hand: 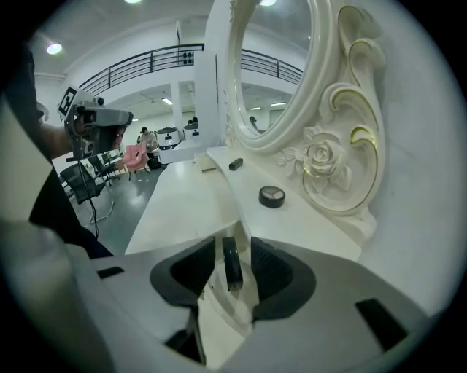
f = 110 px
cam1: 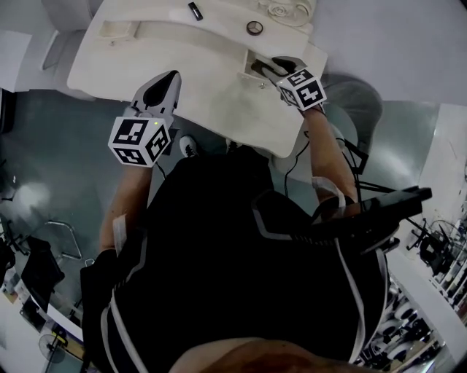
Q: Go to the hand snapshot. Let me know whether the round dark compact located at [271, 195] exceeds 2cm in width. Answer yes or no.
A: yes
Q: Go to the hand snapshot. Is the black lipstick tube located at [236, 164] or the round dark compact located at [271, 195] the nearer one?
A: round dark compact
